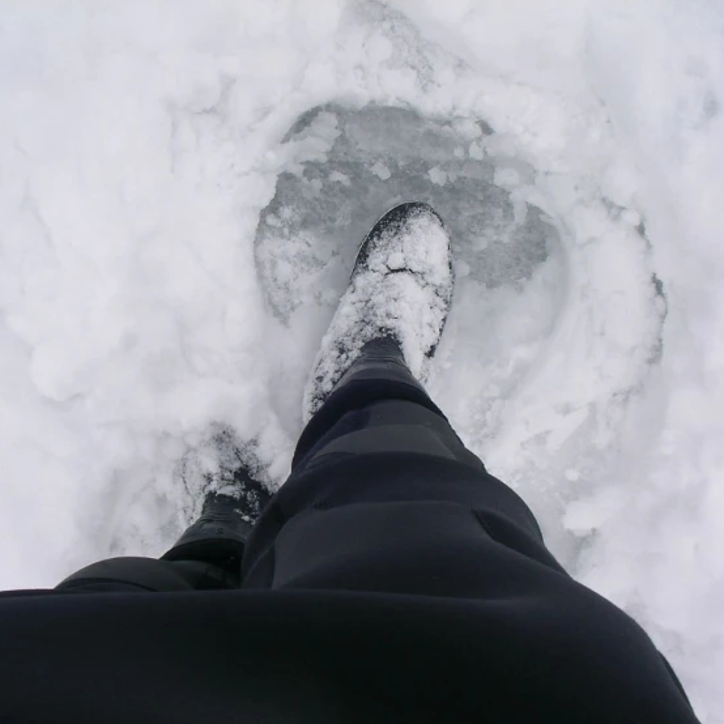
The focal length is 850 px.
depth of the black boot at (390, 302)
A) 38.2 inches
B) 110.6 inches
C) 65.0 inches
A
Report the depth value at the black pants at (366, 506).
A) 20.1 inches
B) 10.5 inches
A
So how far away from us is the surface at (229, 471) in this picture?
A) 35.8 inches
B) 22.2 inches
A
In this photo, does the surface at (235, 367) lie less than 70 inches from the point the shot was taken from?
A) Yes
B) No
A
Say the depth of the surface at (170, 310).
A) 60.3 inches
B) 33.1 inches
B
